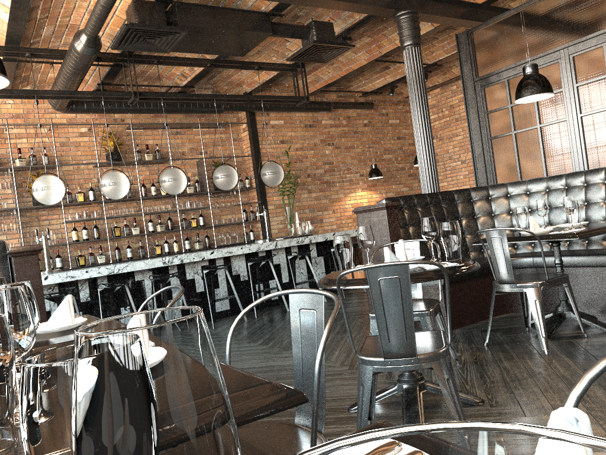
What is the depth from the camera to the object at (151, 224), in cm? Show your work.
Opposite edges: (150, 215), (152, 233)
True size across the line of sight ≈ 28.4 cm
Size in pixels = √((152 − 150)² + (233 − 215)²) = 18 px
Focal length ≈ 520 px
Depth = focal length × true size / size in pixels = 520 × 28.4 / 18 = 820.4 cm
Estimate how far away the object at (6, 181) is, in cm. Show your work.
Opposite edges: (5, 172), (5, 193)
True size across the line of sight ≈ 28.2 cm
Size in pixels = 193 − 172 = 21 px
Depth = focal length × true size / size in pixels = 520 × 28.2 / 21 = 698.3 cm
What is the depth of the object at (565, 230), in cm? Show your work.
Opposite edges: (551, 231), (585, 229)
True size across the line of sight ≈ 24.3 cm
Size in pixels = √((585 − 551)² + (231 − 229)²) = 34 px
Depth = focal length × true size / size in pixels = 520 × 24.3 / 34 = 371.6 cm
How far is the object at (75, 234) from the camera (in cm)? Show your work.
Opposite edges: (74, 223), (76, 242)
True size across the line of sight ≈ 27.0 cm
Size in pixels = √((76 − 74)² + (242 − 223)²) = 19 px
Depth = focal length × true size / size in pixels = 520 × 27.0 / 19 = 738.9 cm
